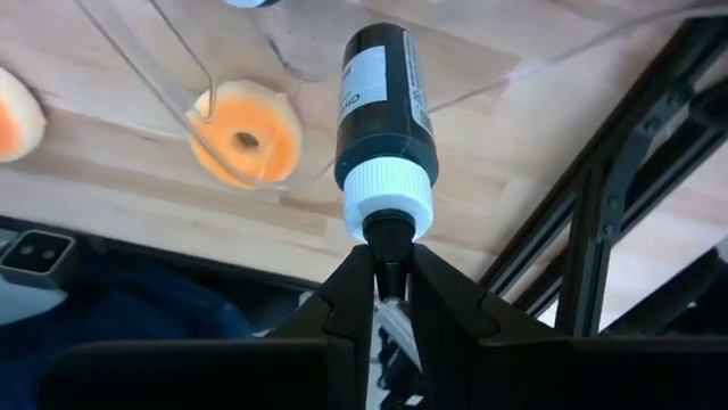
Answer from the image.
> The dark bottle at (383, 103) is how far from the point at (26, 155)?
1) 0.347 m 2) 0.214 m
1
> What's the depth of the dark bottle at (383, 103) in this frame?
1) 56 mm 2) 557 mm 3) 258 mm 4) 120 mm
4
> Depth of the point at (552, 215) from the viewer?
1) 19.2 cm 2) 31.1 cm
2
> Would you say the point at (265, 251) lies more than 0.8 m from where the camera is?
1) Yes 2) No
2
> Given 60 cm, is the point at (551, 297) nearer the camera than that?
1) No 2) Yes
2
